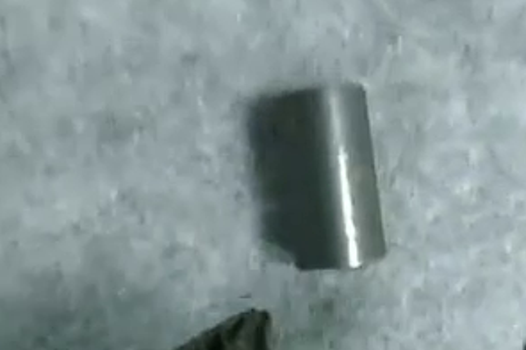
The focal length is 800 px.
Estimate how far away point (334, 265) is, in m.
0.148
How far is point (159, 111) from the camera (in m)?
0.161
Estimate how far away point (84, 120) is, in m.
0.161
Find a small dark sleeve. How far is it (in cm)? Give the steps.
Location: (318, 175)
Endpoints: (302, 87), (326, 268)
Apparent size = sqrt((326 - 302)^2 + (268 - 87)^2) = 183 px
Actual size ≈ 3.4 cm
Depth = focal length * actual size / apparent size = 800 * 3.4 / 183 = 14.9 cm
